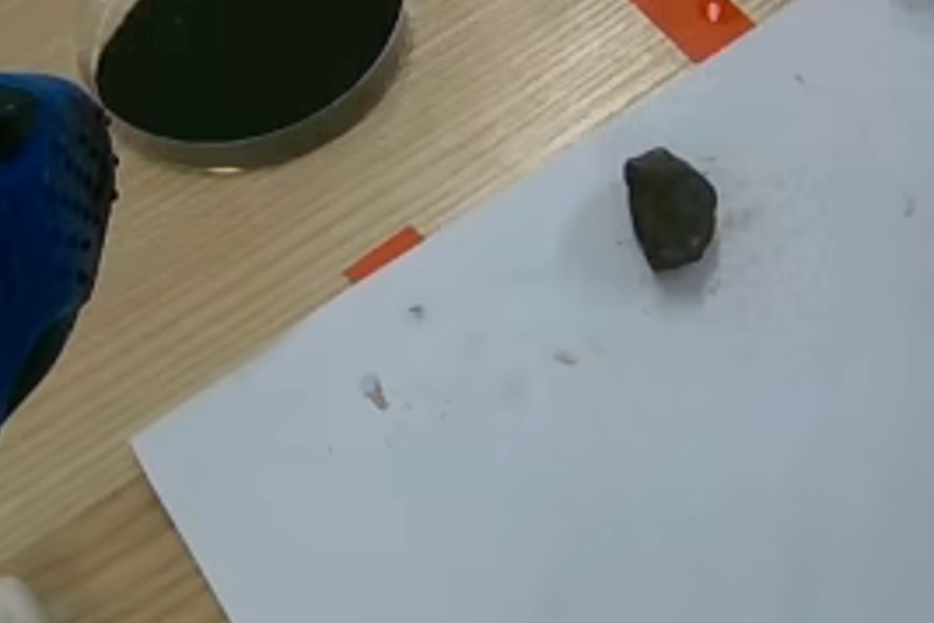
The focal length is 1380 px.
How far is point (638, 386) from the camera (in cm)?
30.3
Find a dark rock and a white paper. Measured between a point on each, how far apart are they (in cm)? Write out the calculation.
Dark rock: at (673, 197), depth ≈ 30.9 cm
White paper: at (858, 582), depth ≈ 27.5 cm
Offset across the image ≈ 8.3 cm
Depth offset = 30.9 - 27.5 = 3.4 cm
Total distance = √(offset across the image² + depth offset²) = √(8.3² + 3.4²) = 9.0 cm
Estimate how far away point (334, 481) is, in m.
0.30
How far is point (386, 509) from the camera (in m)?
0.29
